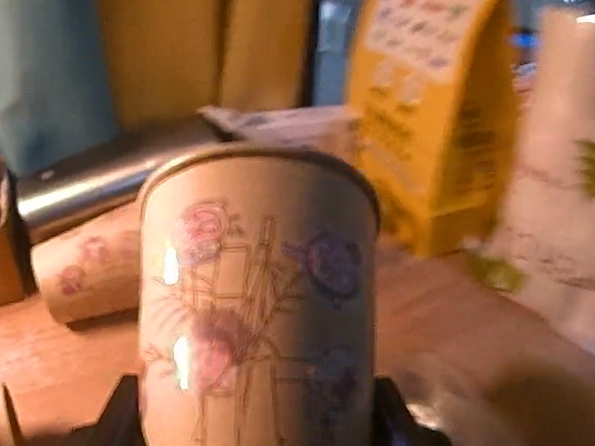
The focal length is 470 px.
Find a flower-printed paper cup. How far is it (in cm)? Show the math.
Pixel: (258, 241)
Endpoints: (139, 329), (373, 329)
Size in pixels = 373 − 139 = 234 px
True size ≈ 5.3 cm
Distance = focal length × true size ÷ size in pixels = 470 × 5.3 ÷ 234 = 10.6 cm
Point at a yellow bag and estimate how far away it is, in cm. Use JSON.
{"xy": [431, 62], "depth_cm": 28.6}
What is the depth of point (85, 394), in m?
0.250
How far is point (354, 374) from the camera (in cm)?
9.6
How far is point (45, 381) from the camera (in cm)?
25.4
